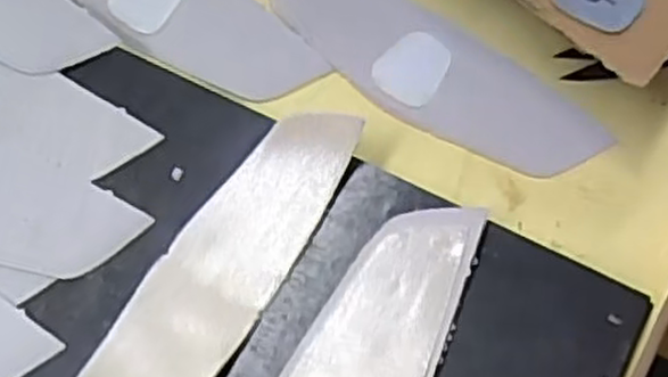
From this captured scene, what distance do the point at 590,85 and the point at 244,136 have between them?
0.575 feet

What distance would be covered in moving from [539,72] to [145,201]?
0.205 meters

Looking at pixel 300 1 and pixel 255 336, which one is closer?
pixel 255 336

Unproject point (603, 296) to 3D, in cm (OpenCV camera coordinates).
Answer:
(11.9, 4.8, 36.6)

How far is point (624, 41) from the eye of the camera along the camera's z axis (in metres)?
0.364

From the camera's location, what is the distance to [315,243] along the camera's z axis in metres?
0.380

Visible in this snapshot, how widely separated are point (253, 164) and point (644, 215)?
0.188 m

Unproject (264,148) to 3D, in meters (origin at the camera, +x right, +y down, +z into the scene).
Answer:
(-0.031, -0.018, 0.381)

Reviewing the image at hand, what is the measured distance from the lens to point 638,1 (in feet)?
1.207

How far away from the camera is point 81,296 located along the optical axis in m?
0.379

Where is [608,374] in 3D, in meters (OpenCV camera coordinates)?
(0.117, 0.079, 0.356)

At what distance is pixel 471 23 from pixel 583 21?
0.232 feet

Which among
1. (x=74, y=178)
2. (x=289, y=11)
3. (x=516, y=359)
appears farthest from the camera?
(x=289, y=11)

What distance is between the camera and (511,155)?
41.4 cm

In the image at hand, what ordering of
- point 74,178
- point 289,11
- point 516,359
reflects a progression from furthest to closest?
point 289,11 > point 74,178 > point 516,359

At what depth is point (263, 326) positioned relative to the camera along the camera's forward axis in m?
0.371

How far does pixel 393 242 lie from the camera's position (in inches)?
14.42

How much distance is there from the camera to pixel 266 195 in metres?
0.384

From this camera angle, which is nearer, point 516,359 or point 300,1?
point 516,359

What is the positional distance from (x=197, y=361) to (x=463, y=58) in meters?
0.199

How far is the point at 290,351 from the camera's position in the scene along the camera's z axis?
36.7cm

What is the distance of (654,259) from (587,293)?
0.149ft

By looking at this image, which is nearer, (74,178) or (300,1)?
(74,178)
